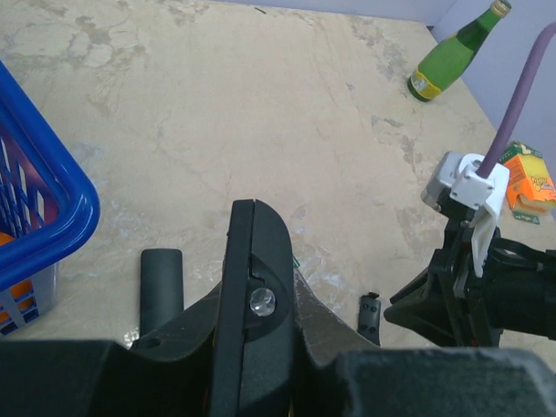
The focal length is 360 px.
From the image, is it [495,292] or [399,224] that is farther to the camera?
[399,224]

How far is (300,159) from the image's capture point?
0.479 meters

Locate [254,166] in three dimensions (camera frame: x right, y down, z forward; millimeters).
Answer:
(-29, -52, 443)

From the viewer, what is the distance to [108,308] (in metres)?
0.313

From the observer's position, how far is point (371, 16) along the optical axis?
726 millimetres

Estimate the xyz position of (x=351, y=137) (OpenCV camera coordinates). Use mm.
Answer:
(112, -108, 538)

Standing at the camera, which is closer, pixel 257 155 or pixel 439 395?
pixel 439 395

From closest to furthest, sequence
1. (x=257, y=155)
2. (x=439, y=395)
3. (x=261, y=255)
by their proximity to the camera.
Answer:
(x=439, y=395) → (x=261, y=255) → (x=257, y=155)

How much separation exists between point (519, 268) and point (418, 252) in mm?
251

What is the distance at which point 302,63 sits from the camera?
22.51 inches

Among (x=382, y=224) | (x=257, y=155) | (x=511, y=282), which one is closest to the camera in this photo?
(x=511, y=282)

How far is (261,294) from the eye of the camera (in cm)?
6.4

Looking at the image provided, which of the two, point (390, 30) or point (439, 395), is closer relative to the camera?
point (439, 395)

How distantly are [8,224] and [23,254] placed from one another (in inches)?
8.09

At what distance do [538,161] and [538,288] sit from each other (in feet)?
1.741

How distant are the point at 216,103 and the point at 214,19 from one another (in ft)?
0.534

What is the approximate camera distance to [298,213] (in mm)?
439

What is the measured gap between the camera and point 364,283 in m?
0.430

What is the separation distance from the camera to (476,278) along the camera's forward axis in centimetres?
23.3

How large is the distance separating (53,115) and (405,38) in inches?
26.65

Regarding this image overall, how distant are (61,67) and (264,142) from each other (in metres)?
0.243

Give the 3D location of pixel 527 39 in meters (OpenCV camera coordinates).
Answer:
(0.490, -0.332, 0.685)

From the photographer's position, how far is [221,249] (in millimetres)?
378
